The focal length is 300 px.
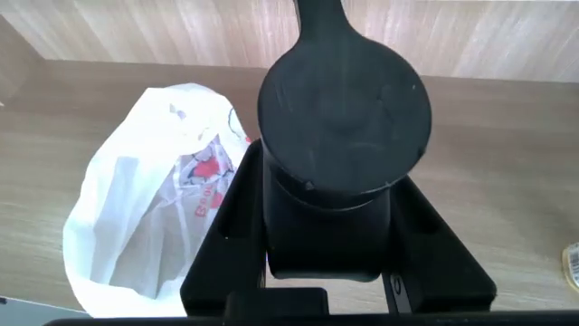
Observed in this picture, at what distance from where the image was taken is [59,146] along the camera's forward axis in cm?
54.3

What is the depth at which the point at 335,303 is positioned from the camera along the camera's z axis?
374 millimetres

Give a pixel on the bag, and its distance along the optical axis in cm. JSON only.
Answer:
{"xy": [154, 199], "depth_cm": 45.2}

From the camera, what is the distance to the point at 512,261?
0.389 m

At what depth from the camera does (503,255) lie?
1.293 feet

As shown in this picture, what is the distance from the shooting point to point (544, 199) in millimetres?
435

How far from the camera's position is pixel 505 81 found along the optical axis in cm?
55.6

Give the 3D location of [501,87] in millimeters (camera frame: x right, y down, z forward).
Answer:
(405, -142, 554)

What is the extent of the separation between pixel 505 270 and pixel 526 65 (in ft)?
1.110

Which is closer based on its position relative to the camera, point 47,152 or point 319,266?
point 319,266

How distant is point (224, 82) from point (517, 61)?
0.521 m

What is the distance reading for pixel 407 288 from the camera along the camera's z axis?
0.076m

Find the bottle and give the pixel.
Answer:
[345, 118]

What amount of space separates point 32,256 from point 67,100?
1.083 feet

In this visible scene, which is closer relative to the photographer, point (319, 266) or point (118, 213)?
point (319, 266)

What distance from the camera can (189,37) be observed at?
1.818 ft

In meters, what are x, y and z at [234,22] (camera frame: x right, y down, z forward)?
(-0.093, -0.244, 0.511)

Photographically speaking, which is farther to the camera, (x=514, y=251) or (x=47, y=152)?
(x=47, y=152)

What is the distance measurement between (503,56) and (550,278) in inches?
13.40
